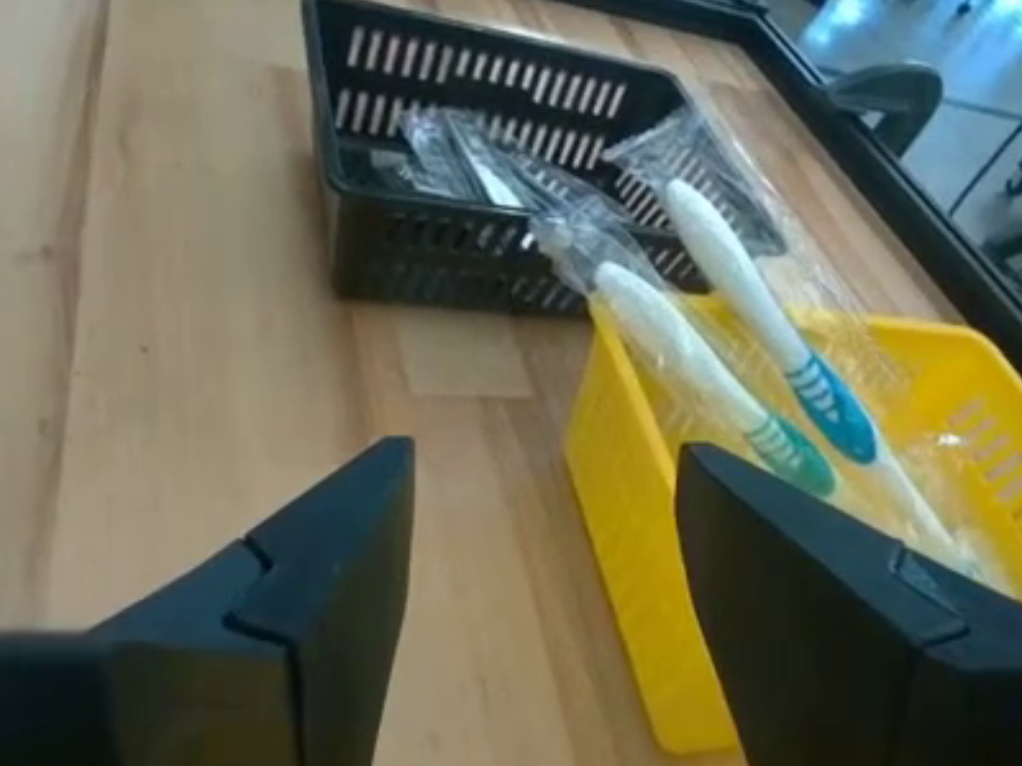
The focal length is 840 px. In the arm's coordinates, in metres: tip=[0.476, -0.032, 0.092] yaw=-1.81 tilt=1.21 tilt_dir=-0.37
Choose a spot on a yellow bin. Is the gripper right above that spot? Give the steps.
Yellow bin: at (636, 534)
Where the gripper would land: (377, 755)
Gap right in the image ≈ 0.052 m
Gap up in the image ≈ 0.046 m
Image right, in the arm's axes = (cos(yaw), sin(yaw)) = (cos(-1.81), sin(-1.81)) = (-0.237, -0.972)
Image up, in the arm's axes = (-sin(yaw), cos(yaw)) = (0.972, -0.237)
Move = gap right × image right + gap up × image up = 0.052 × (-0.237, -0.972) + 0.046 × (0.972, -0.237) = (0.032, -0.061) m
New position = tip + move = (0.476, -0.032) + (0.032, -0.061) = (0.508, -0.093) m
Distance to move = √(0.032² + (-0.061)²) = 0.069 m
Lined up (within 0.02 m)? 0.069 ≥ 0.02, so no
